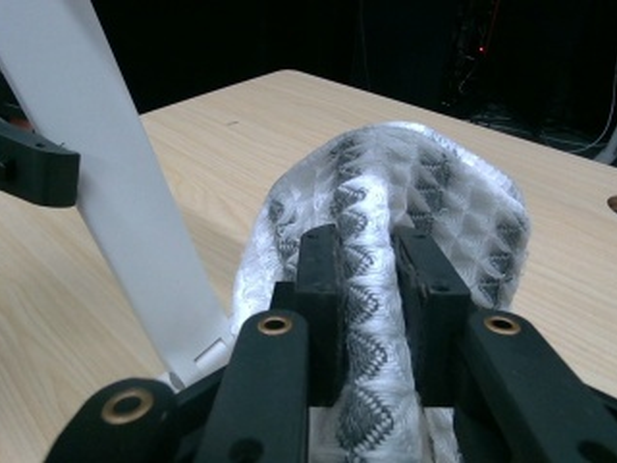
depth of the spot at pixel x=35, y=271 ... 0.330 m
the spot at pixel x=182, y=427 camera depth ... 0.063 m
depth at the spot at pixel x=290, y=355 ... 0.064 m
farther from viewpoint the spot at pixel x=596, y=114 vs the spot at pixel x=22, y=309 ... the spot at pixel x=596, y=114
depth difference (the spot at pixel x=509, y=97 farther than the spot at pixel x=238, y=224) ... 1.583 m
